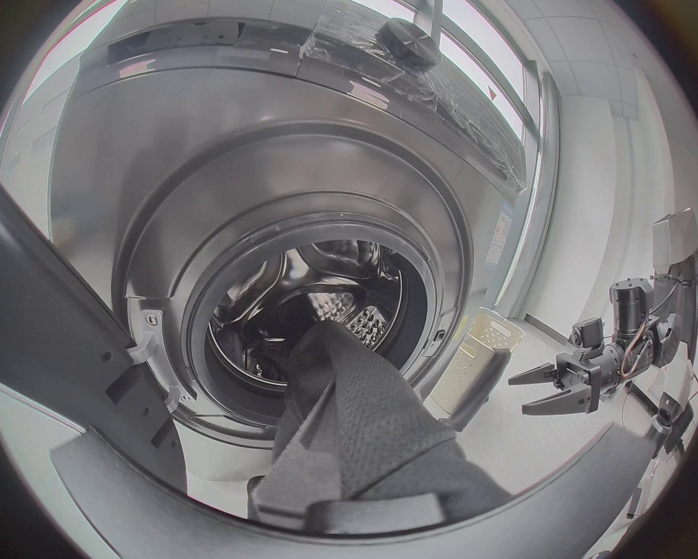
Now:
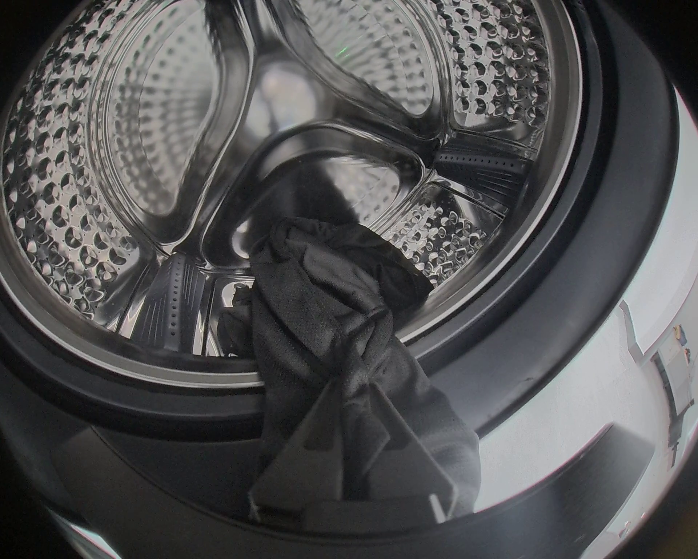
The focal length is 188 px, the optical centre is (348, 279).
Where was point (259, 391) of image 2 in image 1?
[285, 388]
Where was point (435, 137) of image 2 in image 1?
[374, 275]
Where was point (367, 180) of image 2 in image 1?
[333, 300]
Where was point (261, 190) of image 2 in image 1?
[280, 306]
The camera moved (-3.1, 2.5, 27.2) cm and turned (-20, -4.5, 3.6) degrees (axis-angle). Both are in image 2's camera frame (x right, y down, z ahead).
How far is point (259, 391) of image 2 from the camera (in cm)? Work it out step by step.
In image 1: (285, 388)
Lens distortion: too large to triangulate
Estimated depth ≈ 8.7 cm
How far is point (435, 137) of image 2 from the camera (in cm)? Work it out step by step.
In image 1: (374, 275)
Lens distortion: too large to triangulate
Estimated depth ≈ 24.9 cm
